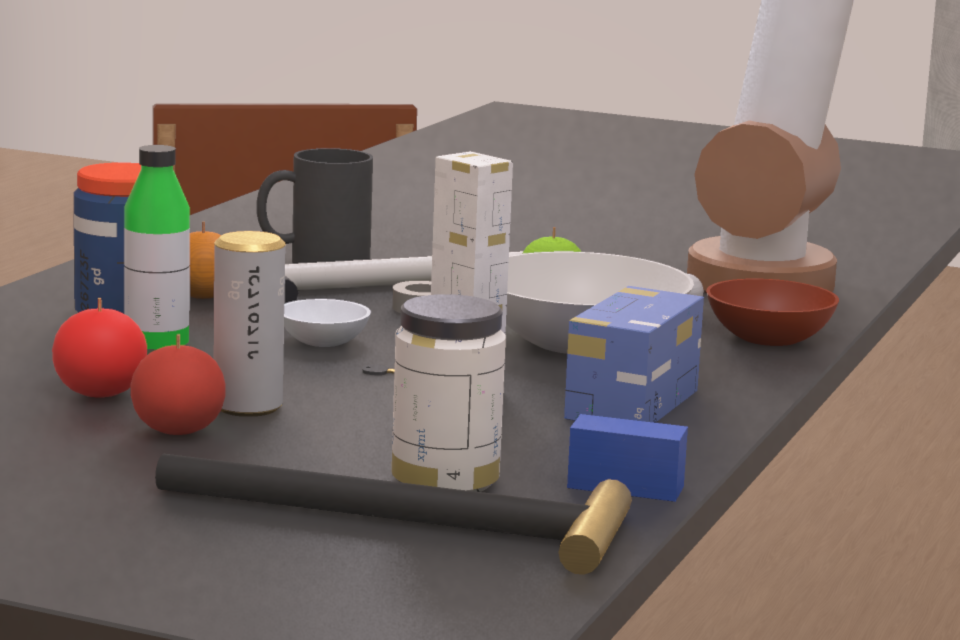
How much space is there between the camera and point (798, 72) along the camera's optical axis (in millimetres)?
2024

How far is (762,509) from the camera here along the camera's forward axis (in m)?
4.252

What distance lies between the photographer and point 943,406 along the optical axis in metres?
4.958

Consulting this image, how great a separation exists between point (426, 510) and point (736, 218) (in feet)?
2.320

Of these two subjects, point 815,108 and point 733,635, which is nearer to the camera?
point 815,108

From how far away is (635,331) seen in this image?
5.418 ft

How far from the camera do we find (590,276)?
1978 mm

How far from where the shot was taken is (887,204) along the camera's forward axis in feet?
8.277

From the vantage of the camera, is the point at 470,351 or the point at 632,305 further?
the point at 632,305

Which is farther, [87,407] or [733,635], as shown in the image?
[733,635]

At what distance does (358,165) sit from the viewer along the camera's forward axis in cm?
209.7

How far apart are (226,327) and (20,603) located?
1.279 feet

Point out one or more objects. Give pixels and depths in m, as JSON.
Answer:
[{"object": "bowl", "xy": [773, 297], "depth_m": 1.985}, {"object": "hammer", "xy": [412, 503], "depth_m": 1.448}]

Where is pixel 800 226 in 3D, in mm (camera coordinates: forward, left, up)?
(2082, -304, 89)

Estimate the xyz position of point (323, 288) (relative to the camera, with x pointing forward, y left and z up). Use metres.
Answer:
(2.039, 0.145, 0.029)

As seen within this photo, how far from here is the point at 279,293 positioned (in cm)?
165.3

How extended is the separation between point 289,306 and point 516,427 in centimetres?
30.6

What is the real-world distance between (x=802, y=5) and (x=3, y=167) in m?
5.422
